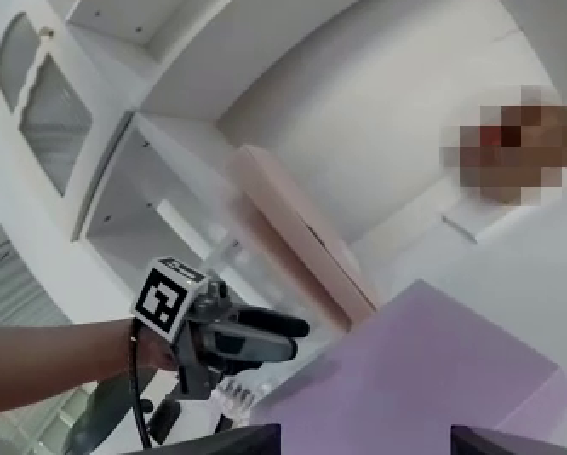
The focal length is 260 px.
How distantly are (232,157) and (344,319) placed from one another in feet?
0.963

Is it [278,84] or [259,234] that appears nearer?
[259,234]

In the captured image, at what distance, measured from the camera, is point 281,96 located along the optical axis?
0.612 m

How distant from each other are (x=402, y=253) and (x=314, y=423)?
1.380ft

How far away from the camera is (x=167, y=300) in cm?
26.6

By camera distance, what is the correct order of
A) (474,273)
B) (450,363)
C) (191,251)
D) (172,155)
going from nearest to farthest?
1. (450,363)
2. (474,273)
3. (172,155)
4. (191,251)

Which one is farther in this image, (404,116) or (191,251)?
(191,251)

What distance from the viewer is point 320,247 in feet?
1.199

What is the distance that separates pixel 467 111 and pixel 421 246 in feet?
1.084

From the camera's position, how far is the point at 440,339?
179mm

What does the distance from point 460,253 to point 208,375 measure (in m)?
0.398

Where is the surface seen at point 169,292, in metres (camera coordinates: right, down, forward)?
(-0.121, 0.061, 0.269)

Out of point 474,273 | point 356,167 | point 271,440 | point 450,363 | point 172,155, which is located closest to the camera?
point 271,440

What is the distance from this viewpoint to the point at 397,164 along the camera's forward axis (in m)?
0.563

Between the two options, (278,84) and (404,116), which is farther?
(278,84)

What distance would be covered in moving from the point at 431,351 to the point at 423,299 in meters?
0.094

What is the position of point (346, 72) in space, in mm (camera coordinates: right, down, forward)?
(117, -350, 555)

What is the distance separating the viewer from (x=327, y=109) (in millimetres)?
589

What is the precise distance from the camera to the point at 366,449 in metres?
0.138

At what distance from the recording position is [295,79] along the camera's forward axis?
59.3 cm

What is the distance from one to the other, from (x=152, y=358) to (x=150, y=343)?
2.0 centimetres

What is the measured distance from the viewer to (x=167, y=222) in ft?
2.324

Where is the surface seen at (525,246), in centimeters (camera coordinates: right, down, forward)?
(29.9, 0.4, 23.5)
